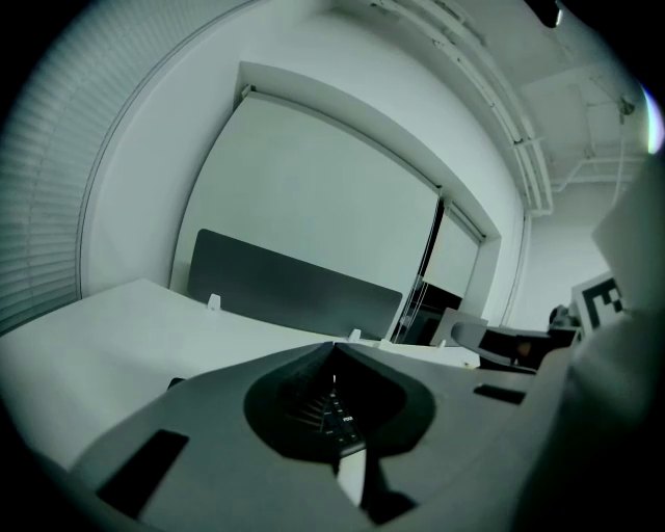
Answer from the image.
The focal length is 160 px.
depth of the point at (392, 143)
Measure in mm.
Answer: Roughly 705 mm.
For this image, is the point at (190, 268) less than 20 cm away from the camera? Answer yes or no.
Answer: no
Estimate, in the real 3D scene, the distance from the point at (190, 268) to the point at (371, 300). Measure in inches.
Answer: About 26 in.
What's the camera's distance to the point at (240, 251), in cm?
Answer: Roughly 44 cm from the viewpoint.
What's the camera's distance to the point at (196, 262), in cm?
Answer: Somewhere near 41 cm.
